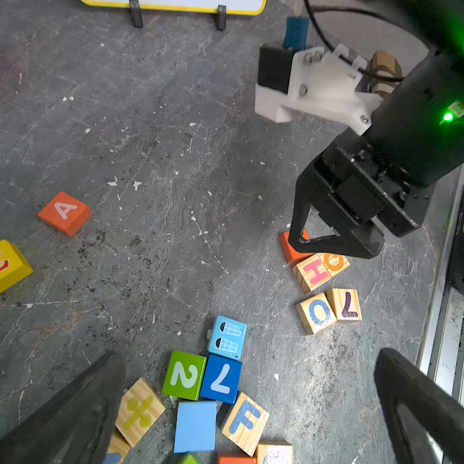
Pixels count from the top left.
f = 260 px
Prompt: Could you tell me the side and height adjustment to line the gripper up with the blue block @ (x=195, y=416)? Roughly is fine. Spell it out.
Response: Four centimetres left, thirteen centimetres down

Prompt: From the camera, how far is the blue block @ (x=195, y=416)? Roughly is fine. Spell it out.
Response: Twenty centimetres

